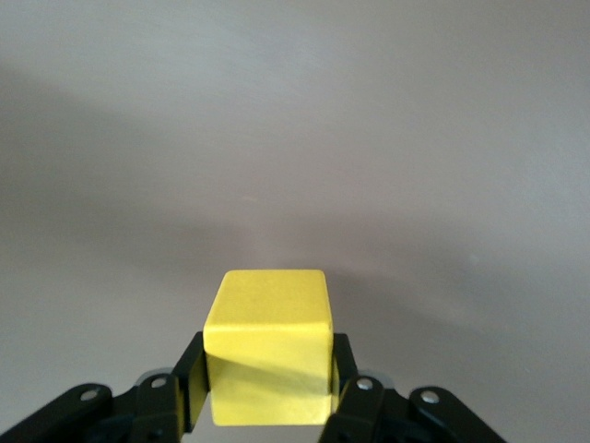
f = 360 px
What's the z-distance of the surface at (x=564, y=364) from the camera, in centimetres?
approx. 28.0 centimetres
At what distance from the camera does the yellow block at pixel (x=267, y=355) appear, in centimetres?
approx. 13.5 centimetres
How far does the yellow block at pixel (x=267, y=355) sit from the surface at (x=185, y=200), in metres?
approx. 0.182 metres
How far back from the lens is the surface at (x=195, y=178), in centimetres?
approx. 28.0 centimetres
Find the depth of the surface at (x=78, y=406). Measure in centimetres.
approx. 10.1 centimetres
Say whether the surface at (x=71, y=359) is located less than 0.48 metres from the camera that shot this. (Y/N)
Y
